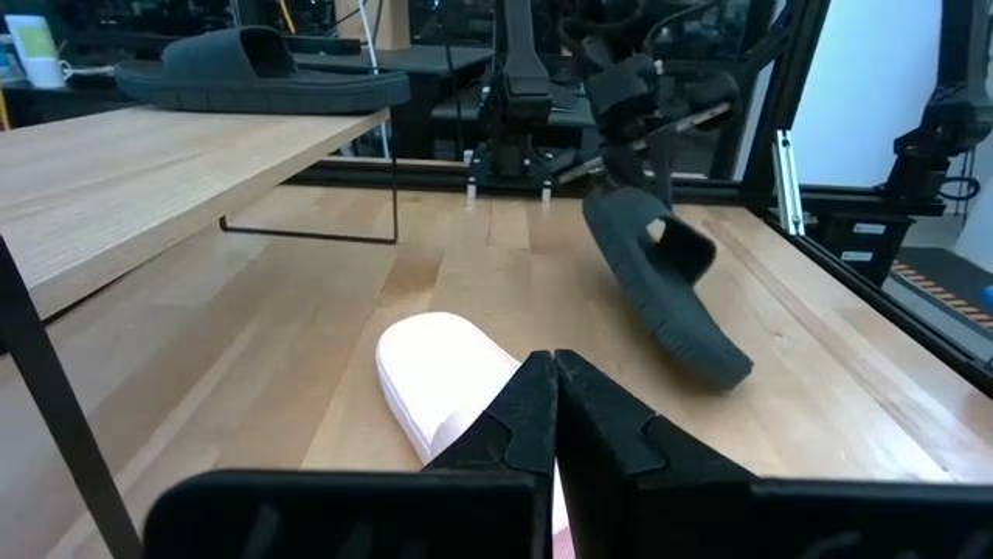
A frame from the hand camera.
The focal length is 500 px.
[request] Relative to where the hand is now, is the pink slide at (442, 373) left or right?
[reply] left
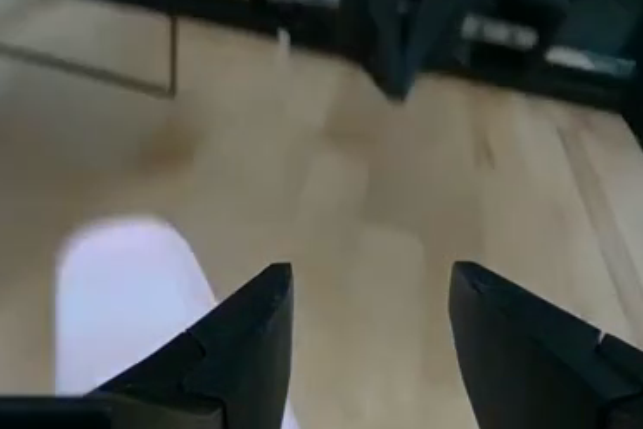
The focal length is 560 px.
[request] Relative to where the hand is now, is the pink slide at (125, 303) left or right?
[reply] left
